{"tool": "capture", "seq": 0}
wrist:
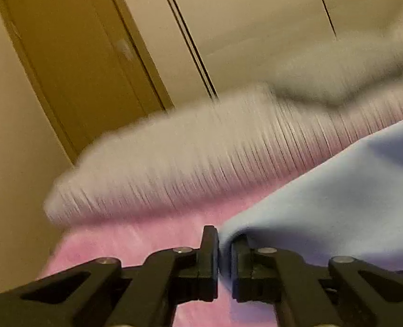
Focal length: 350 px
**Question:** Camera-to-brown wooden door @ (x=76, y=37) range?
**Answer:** Estimated at 1.91m.

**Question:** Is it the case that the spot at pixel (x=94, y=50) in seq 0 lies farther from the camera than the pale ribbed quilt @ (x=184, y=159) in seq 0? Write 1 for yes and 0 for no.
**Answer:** 1

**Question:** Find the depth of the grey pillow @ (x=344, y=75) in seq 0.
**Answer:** Maybe 0.78m.

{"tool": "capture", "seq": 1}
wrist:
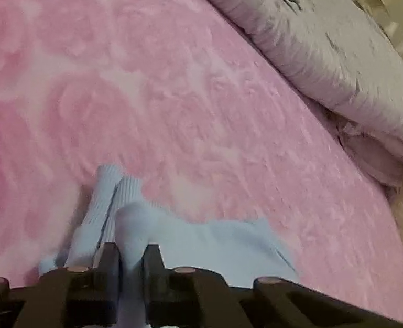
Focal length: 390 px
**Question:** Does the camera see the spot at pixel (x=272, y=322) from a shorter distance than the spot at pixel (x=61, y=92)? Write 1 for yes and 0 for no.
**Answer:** 1

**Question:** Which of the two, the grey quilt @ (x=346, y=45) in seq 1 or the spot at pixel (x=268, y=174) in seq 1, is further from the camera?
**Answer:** The grey quilt @ (x=346, y=45) in seq 1 is farther.

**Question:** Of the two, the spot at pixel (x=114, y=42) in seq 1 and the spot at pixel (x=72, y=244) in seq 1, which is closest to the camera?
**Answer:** The spot at pixel (x=72, y=244) in seq 1 sits closer.

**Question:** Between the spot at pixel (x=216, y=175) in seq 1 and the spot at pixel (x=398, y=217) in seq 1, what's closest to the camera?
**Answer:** The spot at pixel (x=216, y=175) in seq 1 is closer.

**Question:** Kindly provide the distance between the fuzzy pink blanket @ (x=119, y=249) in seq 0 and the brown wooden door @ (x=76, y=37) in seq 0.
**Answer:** Around 1.56m.

